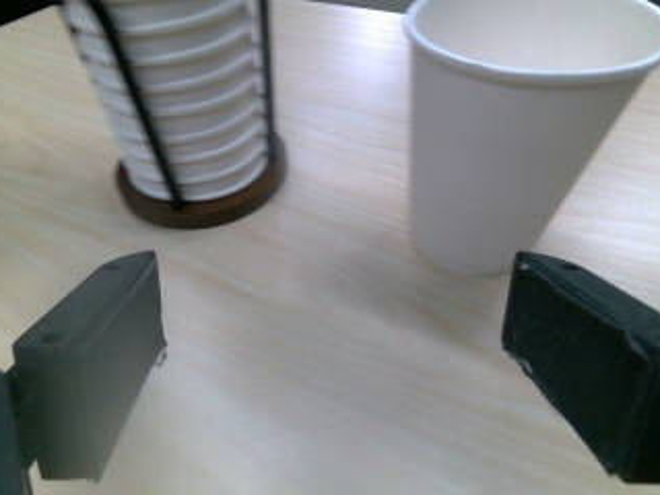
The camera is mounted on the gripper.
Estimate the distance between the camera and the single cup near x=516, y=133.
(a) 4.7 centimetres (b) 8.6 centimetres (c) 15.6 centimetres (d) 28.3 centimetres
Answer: (c) 15.6 centimetres
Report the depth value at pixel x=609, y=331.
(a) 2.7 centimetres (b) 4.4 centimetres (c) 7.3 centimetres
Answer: (c) 7.3 centimetres
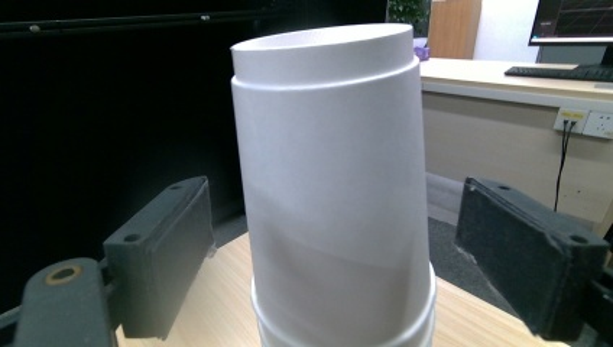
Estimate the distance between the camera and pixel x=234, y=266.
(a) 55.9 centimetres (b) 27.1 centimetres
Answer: (a) 55.9 centimetres
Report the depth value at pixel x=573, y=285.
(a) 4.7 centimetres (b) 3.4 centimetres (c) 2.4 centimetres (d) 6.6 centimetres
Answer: (d) 6.6 centimetres
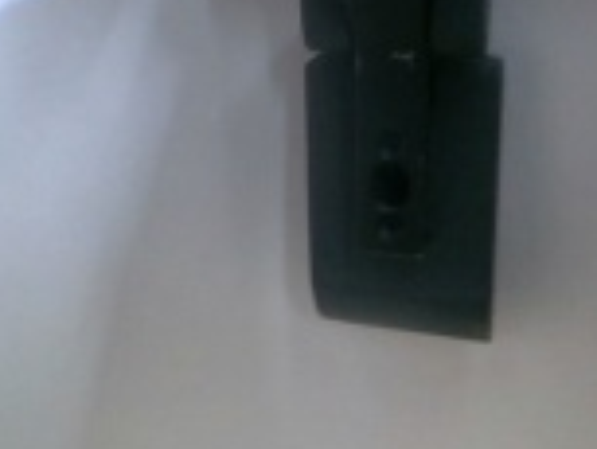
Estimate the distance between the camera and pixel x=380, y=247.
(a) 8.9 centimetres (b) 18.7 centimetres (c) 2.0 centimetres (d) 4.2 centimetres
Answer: (a) 8.9 centimetres
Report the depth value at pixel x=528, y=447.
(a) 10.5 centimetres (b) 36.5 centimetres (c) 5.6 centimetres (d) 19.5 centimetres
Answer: (a) 10.5 centimetres
